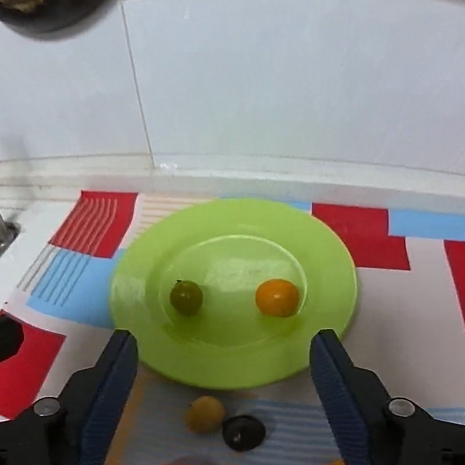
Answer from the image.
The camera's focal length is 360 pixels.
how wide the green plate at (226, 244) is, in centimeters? 21.2 cm.
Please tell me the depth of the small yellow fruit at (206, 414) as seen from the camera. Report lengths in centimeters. 21.7 cm.
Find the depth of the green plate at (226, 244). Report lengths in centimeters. 36.0 cm.
